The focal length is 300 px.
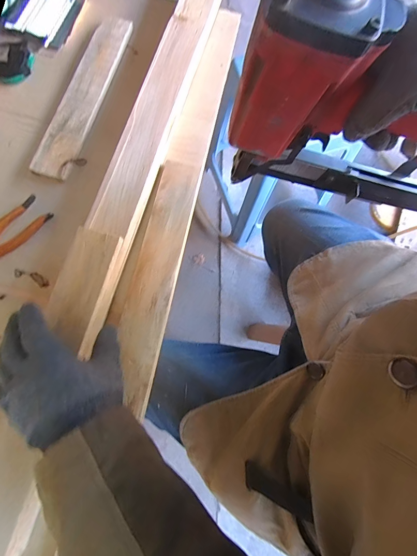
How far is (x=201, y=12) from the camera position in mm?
537

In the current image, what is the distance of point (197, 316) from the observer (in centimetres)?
102.7

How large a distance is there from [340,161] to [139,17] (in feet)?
1.61

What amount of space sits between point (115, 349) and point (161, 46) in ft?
1.66

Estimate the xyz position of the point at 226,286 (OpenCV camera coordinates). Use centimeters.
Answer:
(6.4, 3.1, 107.3)

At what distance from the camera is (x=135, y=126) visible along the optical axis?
47.1 cm

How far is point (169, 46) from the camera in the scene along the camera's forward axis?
51.4 centimetres

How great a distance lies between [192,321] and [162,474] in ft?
2.42

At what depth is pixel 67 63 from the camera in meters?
0.53

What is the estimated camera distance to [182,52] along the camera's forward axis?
1.703ft

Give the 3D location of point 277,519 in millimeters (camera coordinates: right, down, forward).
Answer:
(88, 311, 386)

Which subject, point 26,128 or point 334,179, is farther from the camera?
point 26,128

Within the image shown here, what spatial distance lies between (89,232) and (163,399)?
0.29 meters

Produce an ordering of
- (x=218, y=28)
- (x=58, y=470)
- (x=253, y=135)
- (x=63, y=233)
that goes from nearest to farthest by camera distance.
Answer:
1. (x=58, y=470)
2. (x=253, y=135)
3. (x=63, y=233)
4. (x=218, y=28)

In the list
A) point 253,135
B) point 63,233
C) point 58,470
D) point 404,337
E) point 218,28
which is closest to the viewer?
point 404,337

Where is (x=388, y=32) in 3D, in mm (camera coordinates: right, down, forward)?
(120, -163, 199)

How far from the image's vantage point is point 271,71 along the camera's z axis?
0.724 ft

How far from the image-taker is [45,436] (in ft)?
0.89

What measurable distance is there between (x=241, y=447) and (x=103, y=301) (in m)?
0.27

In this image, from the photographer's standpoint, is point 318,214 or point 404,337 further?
point 318,214

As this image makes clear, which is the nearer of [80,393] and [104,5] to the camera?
[80,393]

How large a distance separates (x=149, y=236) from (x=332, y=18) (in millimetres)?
338

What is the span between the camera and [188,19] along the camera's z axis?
527 millimetres
